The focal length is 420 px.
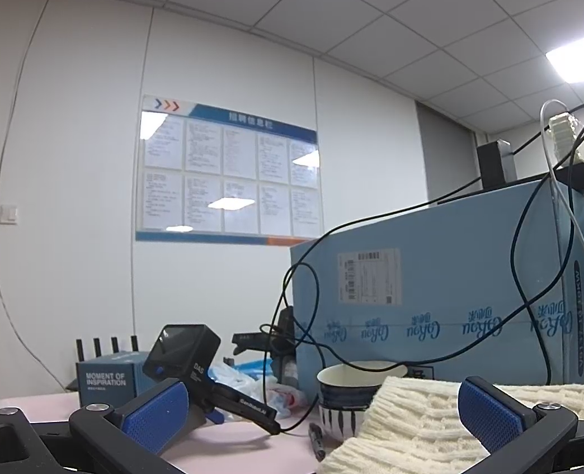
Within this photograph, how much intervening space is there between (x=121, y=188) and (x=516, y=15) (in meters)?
2.65

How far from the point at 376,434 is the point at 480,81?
358.6 cm

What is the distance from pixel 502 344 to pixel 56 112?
213.2 cm

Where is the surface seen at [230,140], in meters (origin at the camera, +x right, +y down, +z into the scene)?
(-0.365, -0.566, 2.386)

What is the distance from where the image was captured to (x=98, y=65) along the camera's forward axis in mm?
1951

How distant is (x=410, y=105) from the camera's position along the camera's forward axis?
3477 mm

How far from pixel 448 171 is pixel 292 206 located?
1.82m

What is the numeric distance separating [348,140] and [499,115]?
192.3cm

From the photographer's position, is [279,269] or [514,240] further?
[279,269]

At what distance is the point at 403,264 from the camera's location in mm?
514

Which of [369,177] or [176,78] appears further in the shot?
[369,177]

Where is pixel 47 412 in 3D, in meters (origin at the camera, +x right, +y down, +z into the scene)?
(-0.424, 0.283, 0.576)

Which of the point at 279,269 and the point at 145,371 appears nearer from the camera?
the point at 145,371

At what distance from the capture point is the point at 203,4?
7.397ft

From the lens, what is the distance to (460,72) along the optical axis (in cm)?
303.4

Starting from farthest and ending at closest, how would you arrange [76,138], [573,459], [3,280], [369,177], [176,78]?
1. [369,177]
2. [176,78]
3. [76,138]
4. [3,280]
5. [573,459]

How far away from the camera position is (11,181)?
1624mm

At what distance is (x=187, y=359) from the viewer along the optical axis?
447mm

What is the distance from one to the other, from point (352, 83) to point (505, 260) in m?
2.97

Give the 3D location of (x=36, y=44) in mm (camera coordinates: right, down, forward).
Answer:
(-1372, -1050, 1745)

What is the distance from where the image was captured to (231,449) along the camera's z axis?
0.45 m

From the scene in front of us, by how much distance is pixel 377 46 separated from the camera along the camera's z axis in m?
2.77

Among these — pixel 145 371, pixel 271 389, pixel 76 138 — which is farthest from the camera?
pixel 76 138
